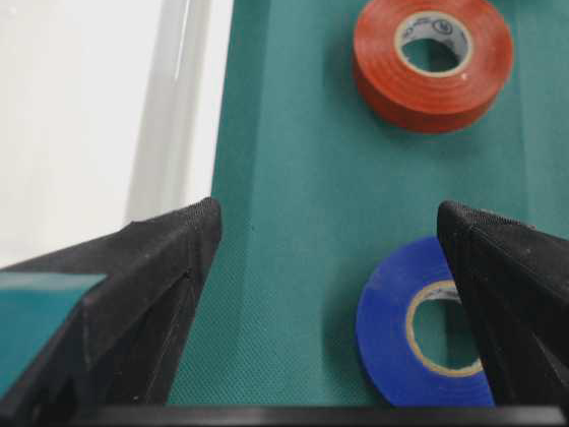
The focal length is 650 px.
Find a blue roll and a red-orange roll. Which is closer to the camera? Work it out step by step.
Blue roll: at (414, 276), depth ≈ 25.5 cm
Red-orange roll: at (423, 101), depth ≈ 28.6 cm
Comparison: 25.5 < 28.6
Answer: blue roll
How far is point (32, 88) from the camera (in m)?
0.30
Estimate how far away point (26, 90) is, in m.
0.30
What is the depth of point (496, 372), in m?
0.13
